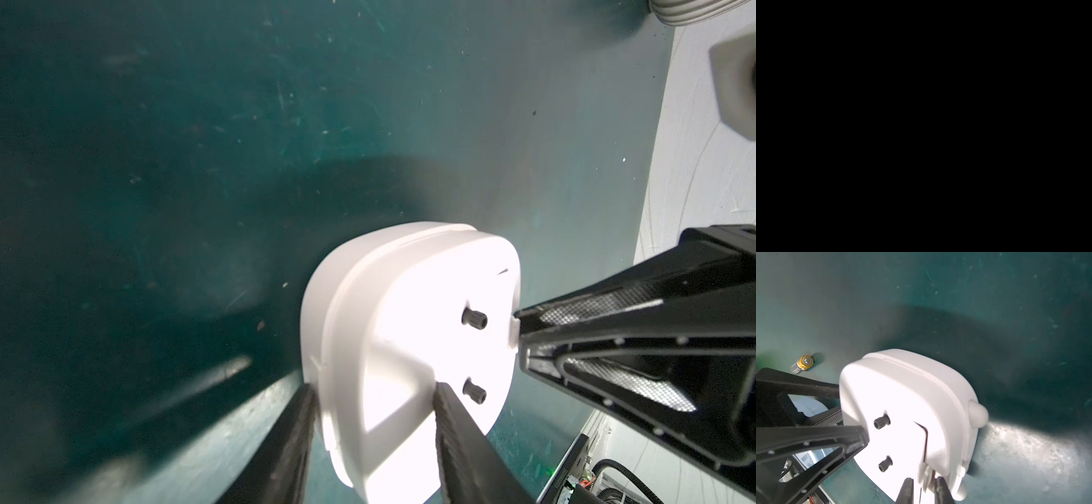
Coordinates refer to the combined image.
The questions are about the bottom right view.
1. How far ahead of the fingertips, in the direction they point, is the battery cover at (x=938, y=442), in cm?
0.9 cm
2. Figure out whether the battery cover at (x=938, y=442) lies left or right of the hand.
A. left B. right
B.
